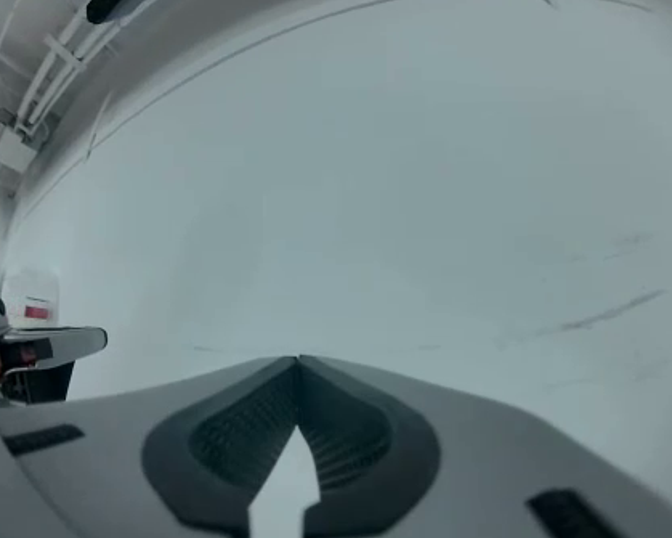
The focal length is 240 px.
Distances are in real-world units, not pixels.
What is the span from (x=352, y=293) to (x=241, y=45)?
80.4 centimetres

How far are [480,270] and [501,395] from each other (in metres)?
0.179

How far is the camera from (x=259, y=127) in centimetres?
45.2

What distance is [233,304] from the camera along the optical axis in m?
0.413

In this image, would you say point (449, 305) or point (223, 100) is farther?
point (223, 100)

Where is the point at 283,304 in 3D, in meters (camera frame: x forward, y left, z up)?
(0.391, 0.086, -0.059)

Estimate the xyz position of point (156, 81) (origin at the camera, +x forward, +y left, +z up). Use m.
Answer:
(0.635, 0.712, 0.752)

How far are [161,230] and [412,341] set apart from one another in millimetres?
577

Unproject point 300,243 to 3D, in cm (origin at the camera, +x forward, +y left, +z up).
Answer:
(39.7, 5.8, 4.2)

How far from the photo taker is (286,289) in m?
0.393

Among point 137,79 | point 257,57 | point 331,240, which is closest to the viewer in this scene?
point 331,240

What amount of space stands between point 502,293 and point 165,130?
2.924ft

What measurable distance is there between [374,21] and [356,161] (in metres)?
0.436

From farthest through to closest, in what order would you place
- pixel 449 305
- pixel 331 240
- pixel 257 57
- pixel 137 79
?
pixel 137 79, pixel 257 57, pixel 331 240, pixel 449 305

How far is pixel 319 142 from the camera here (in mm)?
412

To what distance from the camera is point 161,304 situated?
1.497ft

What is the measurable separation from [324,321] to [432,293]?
164 mm

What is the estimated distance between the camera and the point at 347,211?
385mm

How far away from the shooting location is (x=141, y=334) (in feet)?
1.517

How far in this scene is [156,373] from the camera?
0.444 meters

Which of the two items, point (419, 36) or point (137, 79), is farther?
point (137, 79)

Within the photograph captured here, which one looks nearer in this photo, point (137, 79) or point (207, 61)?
point (207, 61)

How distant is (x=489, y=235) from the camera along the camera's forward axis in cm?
32.8
